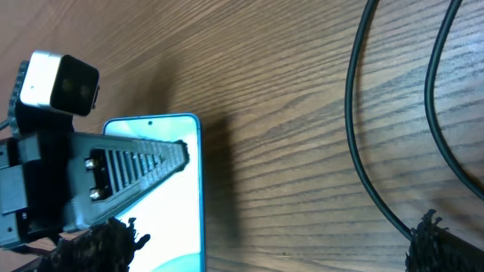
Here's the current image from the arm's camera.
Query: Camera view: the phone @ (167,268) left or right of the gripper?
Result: left
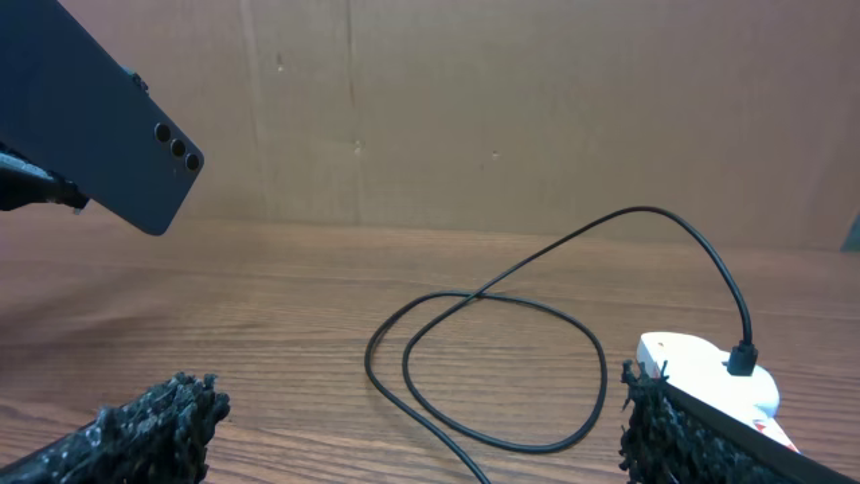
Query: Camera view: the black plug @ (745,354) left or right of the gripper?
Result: right
